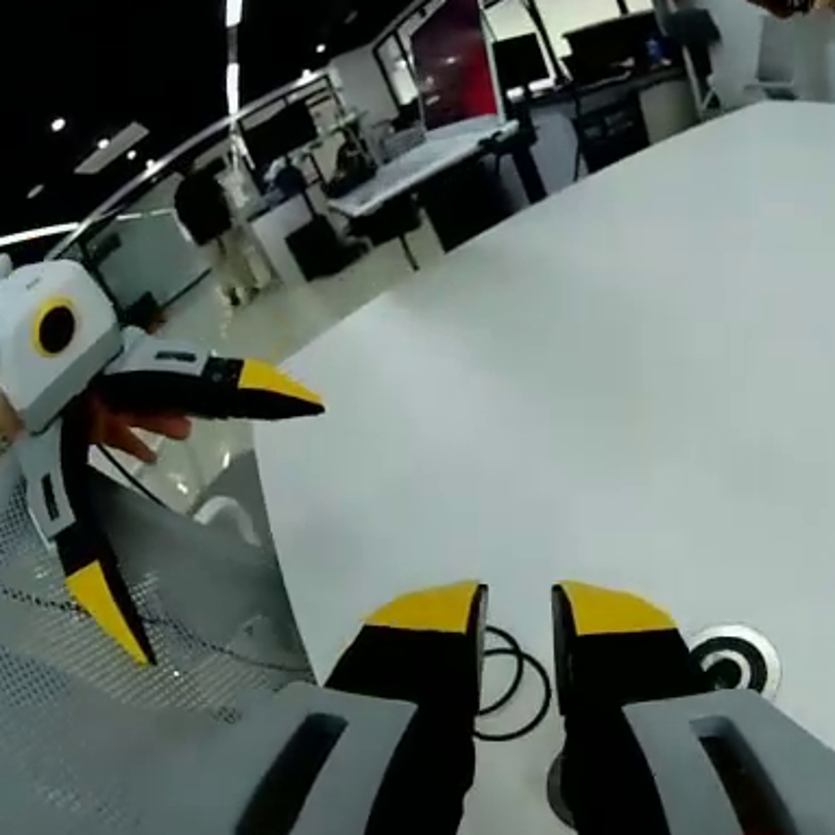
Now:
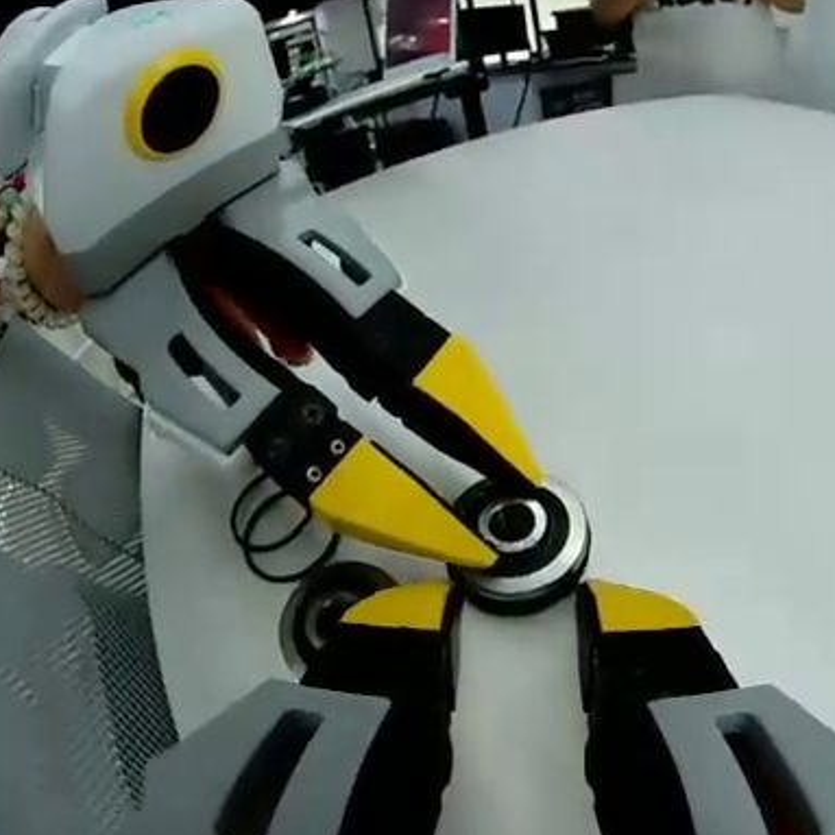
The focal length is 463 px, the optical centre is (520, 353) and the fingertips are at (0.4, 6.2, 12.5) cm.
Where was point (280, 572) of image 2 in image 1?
[502, 731]
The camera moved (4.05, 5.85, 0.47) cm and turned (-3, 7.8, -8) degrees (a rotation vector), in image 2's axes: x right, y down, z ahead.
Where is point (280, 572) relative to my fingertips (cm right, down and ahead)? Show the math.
In image 1: (502, 731)
Lens distortion: too large to triangulate
Depth by eye: about 13.5 cm
Right of the camera: about -8.5 cm
Down from the camera: about 7.8 cm
From the fingertips = (right, down, depth) - fingertips = (-8.5, 7.8, 13.5) - (0.4, 6.2, 12.5) = (-8.9, 1.6, 1.0) cm
Would the fingertips close on that exact spot? no
